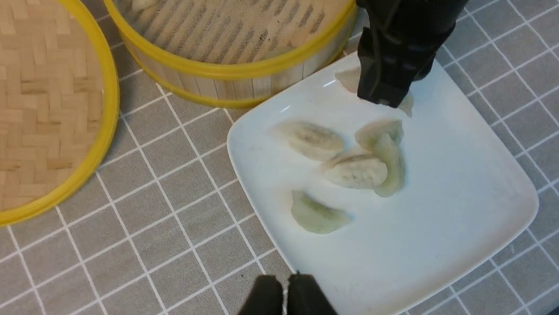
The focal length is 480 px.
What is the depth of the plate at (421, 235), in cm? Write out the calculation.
Real size ≈ 23.8 cm
Edge pixels: (312, 75), (449, 284)
Apparent size = √((449 - 312)² + (284 - 75)²) = 250 px
Depth = focal length · real size / apparent size = 480 · 23.8 / 250 = 45.7 cm
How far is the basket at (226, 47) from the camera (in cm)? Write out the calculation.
Real size ≈ 20.9 cm
Edge pixels: (129, 51), (340, 51)
Apparent size = 340 - 129 = 211 px
Depth = focal length · real size / apparent size = 480 · 20.9 / 211 = 47.5 cm
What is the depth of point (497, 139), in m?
0.462
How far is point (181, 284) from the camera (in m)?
0.442
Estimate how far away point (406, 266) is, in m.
0.440
